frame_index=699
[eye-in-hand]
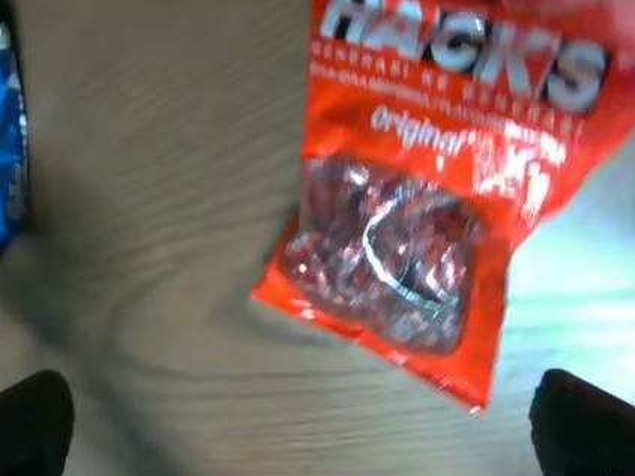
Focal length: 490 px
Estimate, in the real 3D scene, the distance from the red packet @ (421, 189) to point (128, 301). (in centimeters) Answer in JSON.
{"value_cm": 20.3}
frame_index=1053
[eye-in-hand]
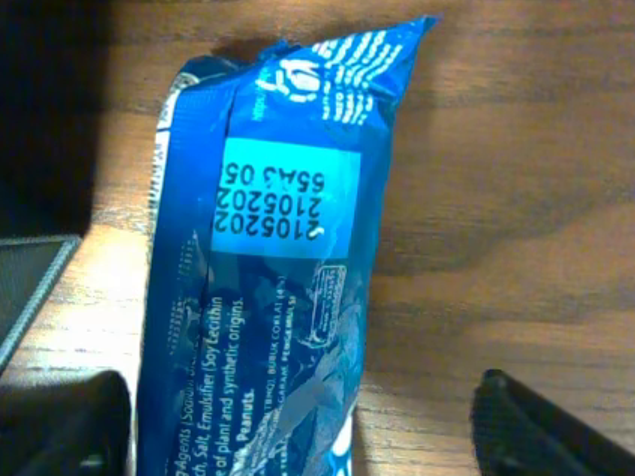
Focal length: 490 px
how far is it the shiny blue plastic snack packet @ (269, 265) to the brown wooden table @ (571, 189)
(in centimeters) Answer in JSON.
{"value_cm": 7.8}
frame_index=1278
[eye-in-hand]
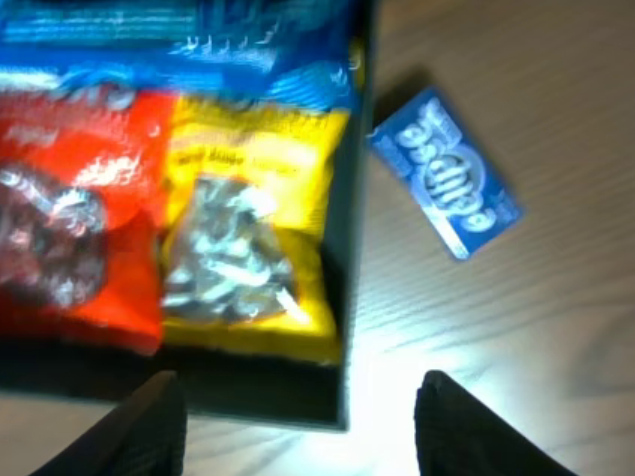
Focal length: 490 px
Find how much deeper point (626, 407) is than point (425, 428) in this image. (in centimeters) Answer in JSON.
{"value_cm": 18.5}
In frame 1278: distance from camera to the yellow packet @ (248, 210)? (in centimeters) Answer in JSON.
{"value_cm": 22.6}
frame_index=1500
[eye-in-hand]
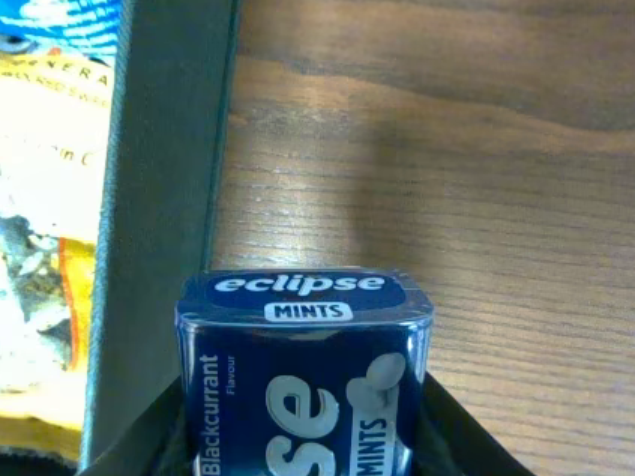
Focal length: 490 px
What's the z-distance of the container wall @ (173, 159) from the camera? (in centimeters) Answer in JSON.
{"value_cm": 12.5}
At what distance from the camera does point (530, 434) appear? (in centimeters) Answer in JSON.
{"value_cm": 17.7}
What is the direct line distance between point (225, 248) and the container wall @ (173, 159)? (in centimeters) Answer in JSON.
{"value_cm": 5.2}
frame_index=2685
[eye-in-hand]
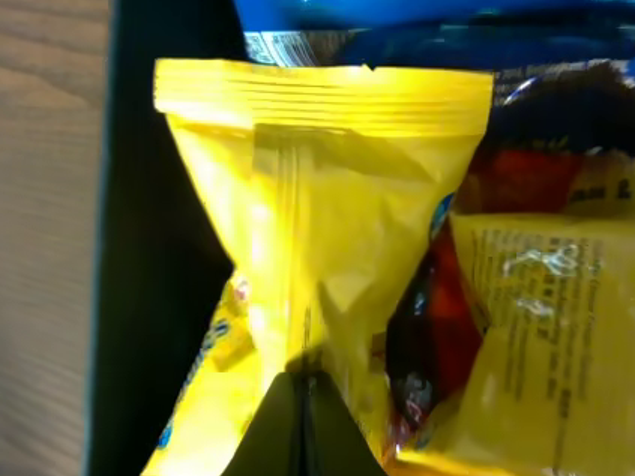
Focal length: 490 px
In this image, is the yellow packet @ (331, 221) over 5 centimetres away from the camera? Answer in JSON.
{"value": true}
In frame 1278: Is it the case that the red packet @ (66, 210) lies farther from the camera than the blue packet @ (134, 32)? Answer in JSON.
{"value": true}
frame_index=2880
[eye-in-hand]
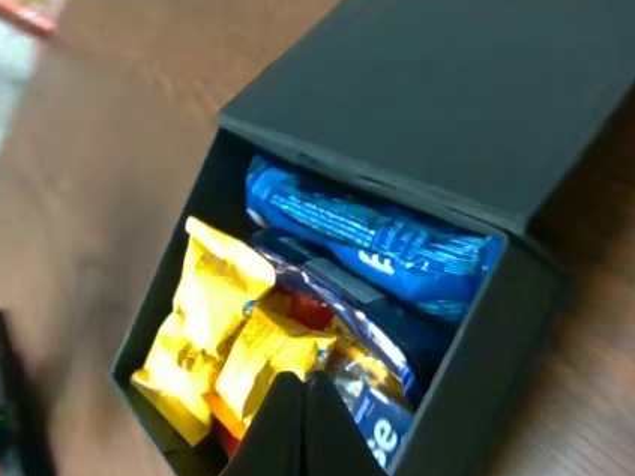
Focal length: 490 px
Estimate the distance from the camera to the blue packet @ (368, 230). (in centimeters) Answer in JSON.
{"value_cm": 21.4}
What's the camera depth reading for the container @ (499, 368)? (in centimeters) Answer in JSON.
{"value_cm": 20.5}
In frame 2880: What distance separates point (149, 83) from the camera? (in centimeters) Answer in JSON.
{"value_cm": 53.9}
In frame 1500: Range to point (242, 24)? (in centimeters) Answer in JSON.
{"value_cm": 16.2}
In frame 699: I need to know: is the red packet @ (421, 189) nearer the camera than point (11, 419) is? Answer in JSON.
{"value": false}
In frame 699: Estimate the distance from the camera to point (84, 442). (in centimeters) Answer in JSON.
{"value_cm": 37.2}
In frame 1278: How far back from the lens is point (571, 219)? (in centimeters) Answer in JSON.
{"value_cm": 25.5}
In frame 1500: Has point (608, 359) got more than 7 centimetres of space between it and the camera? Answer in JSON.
{"value": true}
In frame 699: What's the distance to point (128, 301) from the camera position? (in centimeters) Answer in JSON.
{"value_cm": 29.2}
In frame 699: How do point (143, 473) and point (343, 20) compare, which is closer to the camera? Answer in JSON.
{"value": "point (343, 20)"}
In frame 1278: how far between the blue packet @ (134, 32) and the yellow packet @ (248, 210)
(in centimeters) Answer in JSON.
{"value_cm": 8.9}
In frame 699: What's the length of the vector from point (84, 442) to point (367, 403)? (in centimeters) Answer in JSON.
{"value_cm": 24.9}
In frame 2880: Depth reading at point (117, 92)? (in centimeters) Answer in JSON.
{"value_cm": 58.7}
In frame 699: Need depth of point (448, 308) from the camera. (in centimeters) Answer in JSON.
{"value_cm": 18.2}
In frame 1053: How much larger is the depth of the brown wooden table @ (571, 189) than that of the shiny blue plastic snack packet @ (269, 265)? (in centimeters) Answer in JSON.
{"value_cm": 4.0}
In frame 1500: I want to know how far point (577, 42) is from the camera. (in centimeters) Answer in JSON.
{"value_cm": 16.1}
